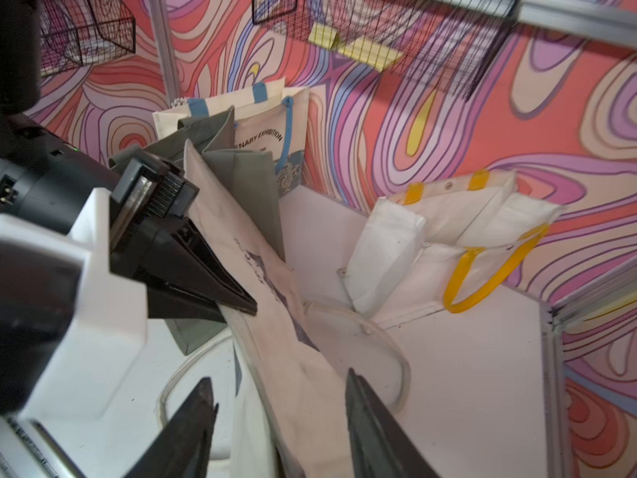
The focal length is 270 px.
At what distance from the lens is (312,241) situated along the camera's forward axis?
0.680 m

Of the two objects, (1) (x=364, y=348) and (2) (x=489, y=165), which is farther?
(2) (x=489, y=165)

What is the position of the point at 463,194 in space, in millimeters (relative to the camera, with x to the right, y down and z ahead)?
(285, -82, 578)

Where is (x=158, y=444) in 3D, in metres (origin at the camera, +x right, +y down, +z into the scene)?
(-0.039, 0.047, 0.060)

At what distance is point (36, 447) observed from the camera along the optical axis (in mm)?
333

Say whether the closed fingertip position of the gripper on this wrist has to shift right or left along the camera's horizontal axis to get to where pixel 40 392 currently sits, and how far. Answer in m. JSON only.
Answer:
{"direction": "left", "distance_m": 0.066}

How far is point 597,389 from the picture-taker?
1.846 ft

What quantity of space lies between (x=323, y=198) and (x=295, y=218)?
12.1 centimetres

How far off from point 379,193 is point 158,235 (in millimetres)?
684

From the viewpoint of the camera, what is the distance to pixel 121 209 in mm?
132

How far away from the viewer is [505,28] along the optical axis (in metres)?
0.470

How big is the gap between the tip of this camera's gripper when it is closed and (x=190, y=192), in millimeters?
137

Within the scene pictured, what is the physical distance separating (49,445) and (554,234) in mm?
975

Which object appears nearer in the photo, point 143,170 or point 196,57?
point 143,170

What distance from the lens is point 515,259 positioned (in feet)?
1.747

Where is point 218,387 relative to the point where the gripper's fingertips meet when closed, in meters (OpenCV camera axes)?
(-0.158, 0.184, 0.339)

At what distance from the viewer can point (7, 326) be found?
56 millimetres

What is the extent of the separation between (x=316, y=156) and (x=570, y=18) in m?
0.504

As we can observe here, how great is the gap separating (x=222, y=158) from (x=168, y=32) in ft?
2.270

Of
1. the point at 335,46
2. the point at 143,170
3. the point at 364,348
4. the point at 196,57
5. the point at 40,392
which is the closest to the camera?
the point at 40,392

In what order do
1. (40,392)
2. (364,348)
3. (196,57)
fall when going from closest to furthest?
(40,392) < (364,348) < (196,57)

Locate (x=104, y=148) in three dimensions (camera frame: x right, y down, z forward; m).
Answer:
(-0.628, -0.249, 0.708)

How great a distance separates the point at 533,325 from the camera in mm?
652

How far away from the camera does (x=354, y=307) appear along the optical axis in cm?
58.6

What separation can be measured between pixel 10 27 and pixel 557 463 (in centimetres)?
79.2

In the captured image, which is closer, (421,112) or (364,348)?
(364,348)

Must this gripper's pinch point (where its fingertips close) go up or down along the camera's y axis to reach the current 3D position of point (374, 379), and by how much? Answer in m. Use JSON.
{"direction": "down", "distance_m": 0.186}
